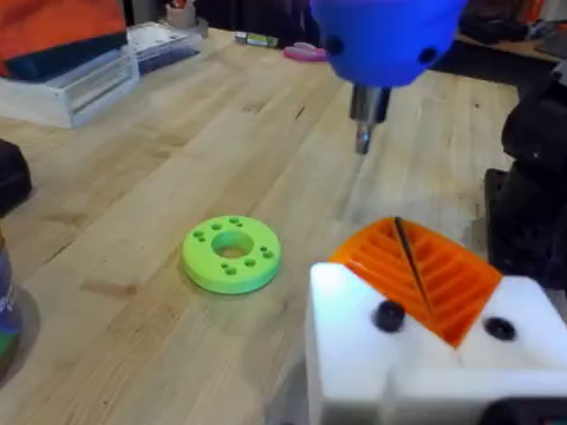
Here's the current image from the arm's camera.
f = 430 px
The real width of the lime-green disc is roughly 85 millimetres.
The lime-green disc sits 403 millimetres from the camera.
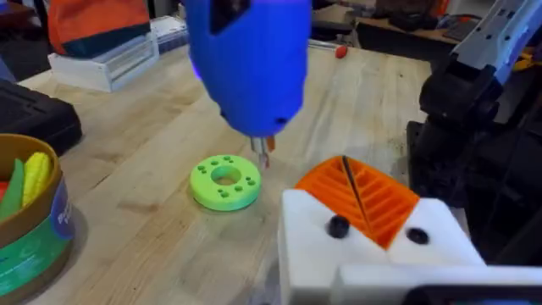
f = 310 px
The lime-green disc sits 403 millimetres from the camera.
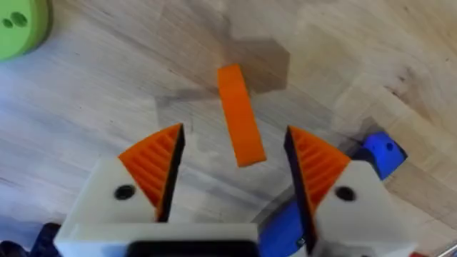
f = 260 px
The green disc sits 177 millimetres from the camera.
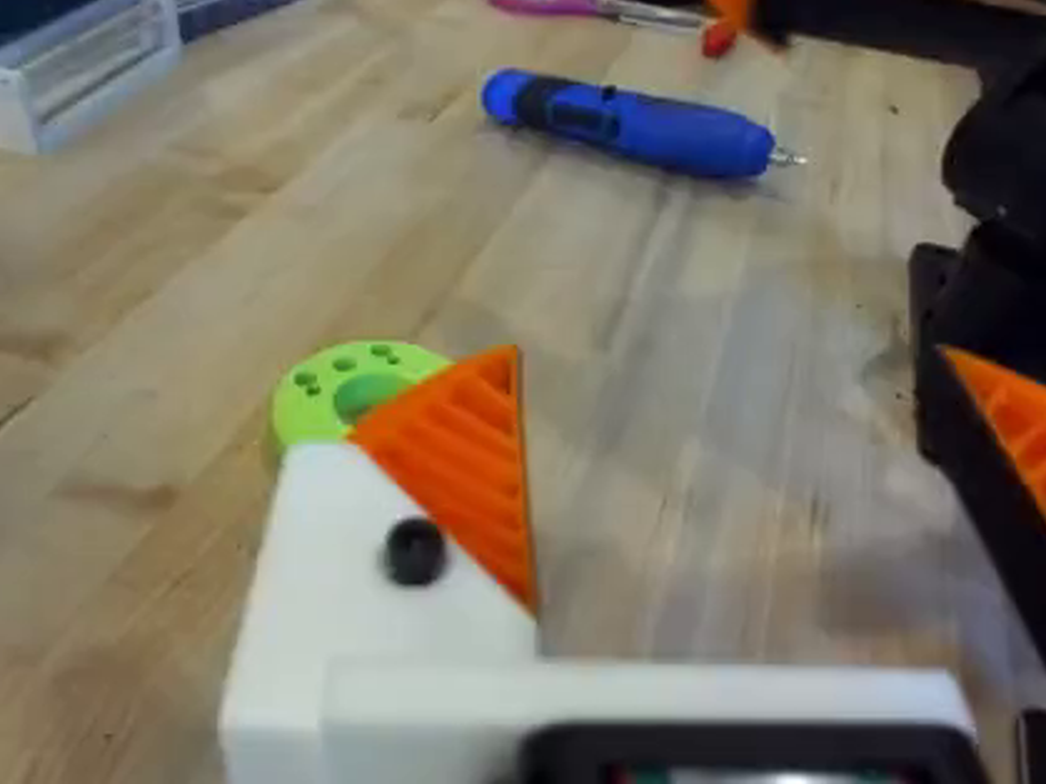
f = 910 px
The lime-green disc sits 396 millimetres from the camera.
